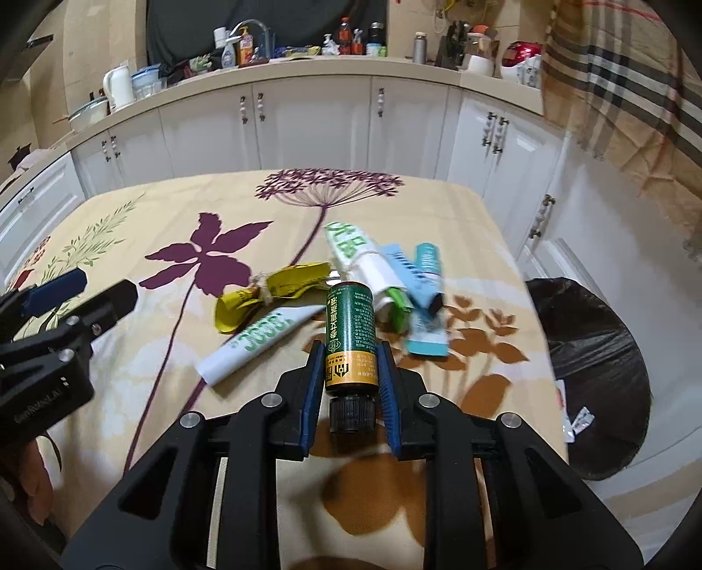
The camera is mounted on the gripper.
Nearer to camera: pixel (483, 176), or pixel (145, 373)?
Pixel (145, 373).

How much extra distance from the camera does pixel (203, 159) have compared with pixel (477, 87)?
0.292 m.

what depth is pixel (257, 225) at
0.241 m.

